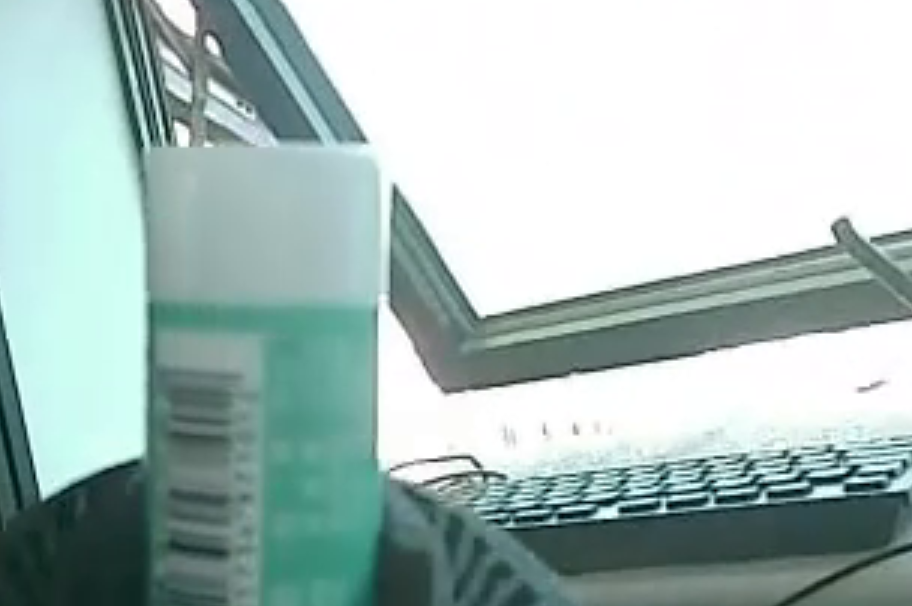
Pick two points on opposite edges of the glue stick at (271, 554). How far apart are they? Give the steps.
Actual size ≈ 1.9 cm
Opposite edges: (150, 553), (372, 556)
Size in pixels = √((372 - 150)² + (556 - 553)²) = 222 px
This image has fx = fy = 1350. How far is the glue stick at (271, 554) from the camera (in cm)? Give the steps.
Depth = focal length · actual size / size in pixels = 1350 · 1.9 / 222 = 11.6 cm
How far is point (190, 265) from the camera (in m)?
0.116
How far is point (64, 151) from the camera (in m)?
0.771
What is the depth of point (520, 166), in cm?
82.7
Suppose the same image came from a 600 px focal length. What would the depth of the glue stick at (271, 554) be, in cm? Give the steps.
Depth = focal length · actual size / size in pixels = 600 · 1.9 / 222 = 5.1 cm
